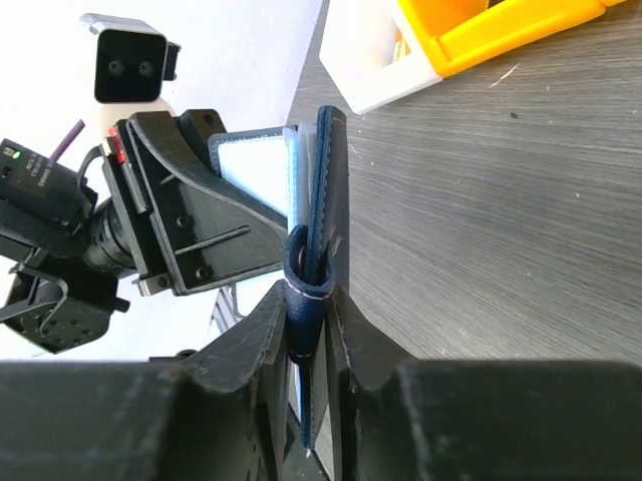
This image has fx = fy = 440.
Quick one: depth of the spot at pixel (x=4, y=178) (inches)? That's 9.7 inches.
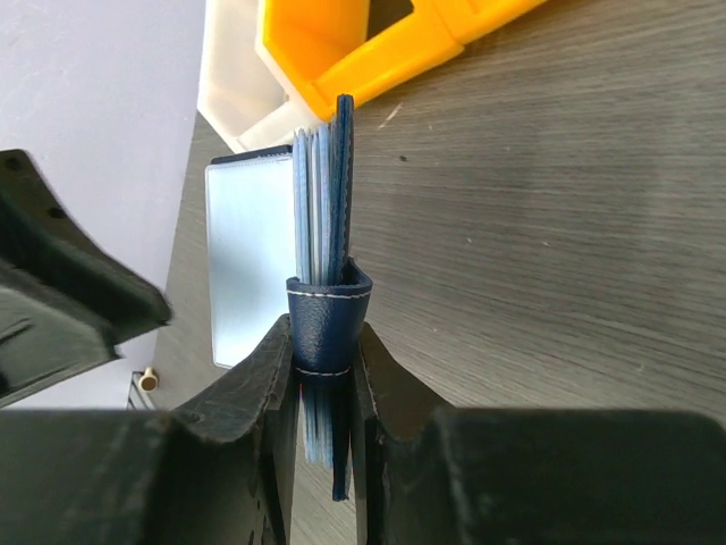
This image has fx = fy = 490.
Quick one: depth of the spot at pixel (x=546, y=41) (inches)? That's 9.5 inches.
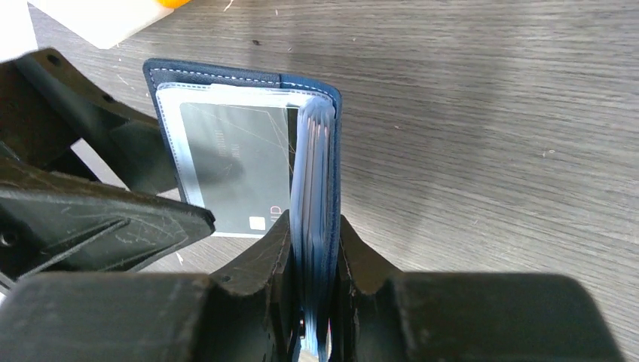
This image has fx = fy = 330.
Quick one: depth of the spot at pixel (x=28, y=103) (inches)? That's 6.6 inches.
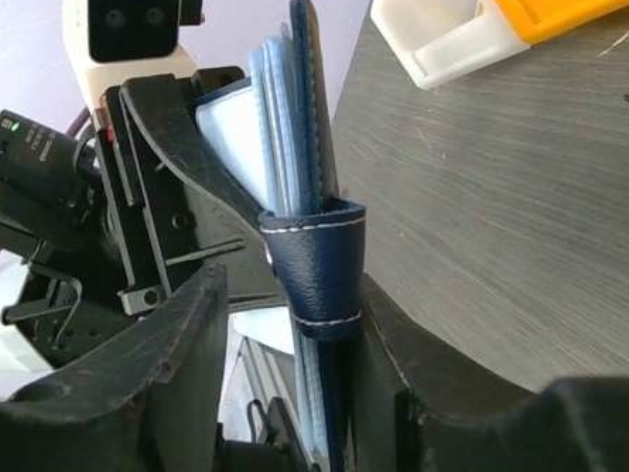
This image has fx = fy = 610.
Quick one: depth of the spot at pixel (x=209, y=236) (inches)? That's 9.2 inches.
